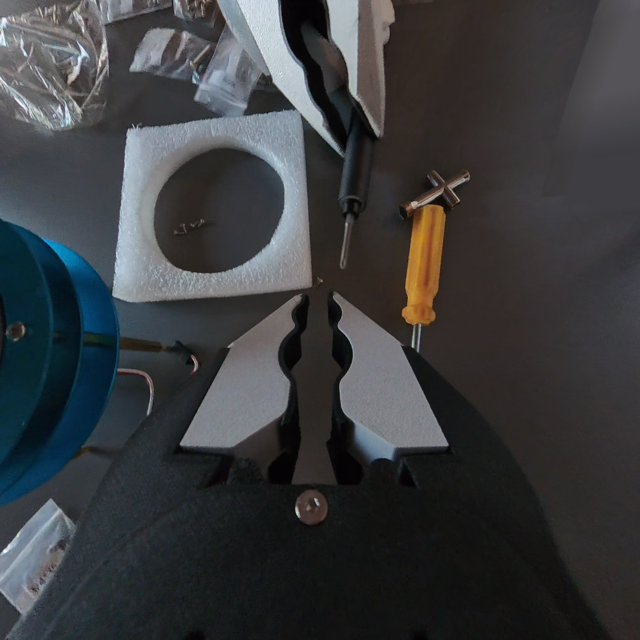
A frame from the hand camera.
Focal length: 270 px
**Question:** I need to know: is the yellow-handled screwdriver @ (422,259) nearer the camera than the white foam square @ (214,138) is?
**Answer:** yes

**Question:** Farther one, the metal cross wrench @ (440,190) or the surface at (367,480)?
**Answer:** the metal cross wrench @ (440,190)

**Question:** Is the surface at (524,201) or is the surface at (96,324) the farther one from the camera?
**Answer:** the surface at (524,201)

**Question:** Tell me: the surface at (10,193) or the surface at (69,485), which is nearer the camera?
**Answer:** the surface at (69,485)

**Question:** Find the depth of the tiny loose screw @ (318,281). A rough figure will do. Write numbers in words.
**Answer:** six inches

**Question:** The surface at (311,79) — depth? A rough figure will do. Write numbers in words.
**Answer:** six inches

